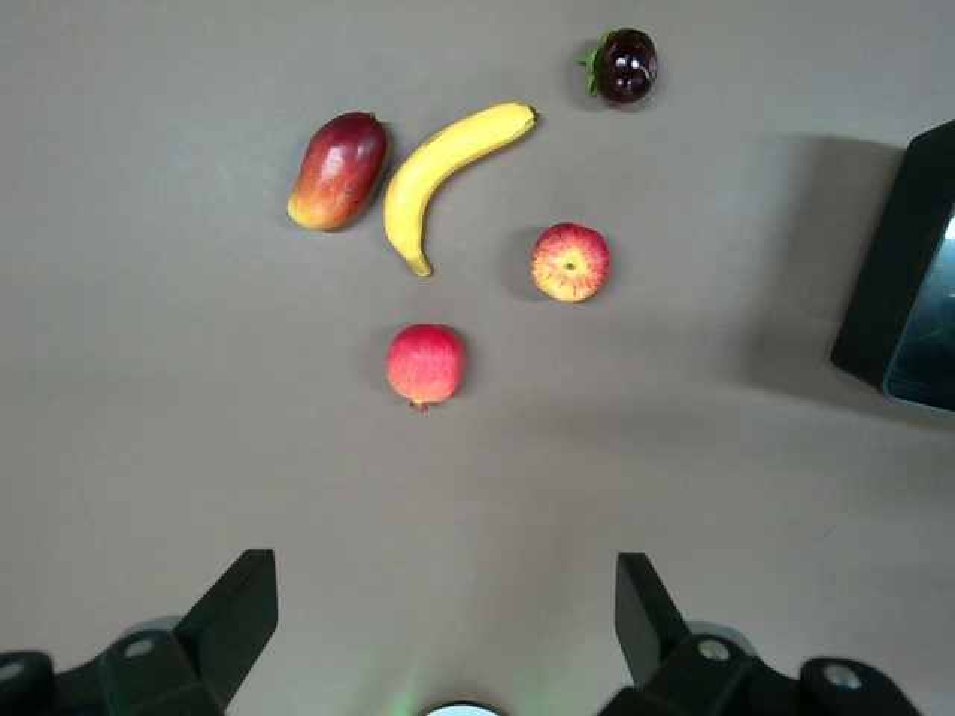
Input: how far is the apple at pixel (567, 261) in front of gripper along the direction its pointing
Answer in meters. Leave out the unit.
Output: 0.376
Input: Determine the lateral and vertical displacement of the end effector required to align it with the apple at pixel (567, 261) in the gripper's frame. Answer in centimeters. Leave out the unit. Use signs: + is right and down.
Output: 8.8, -12.3
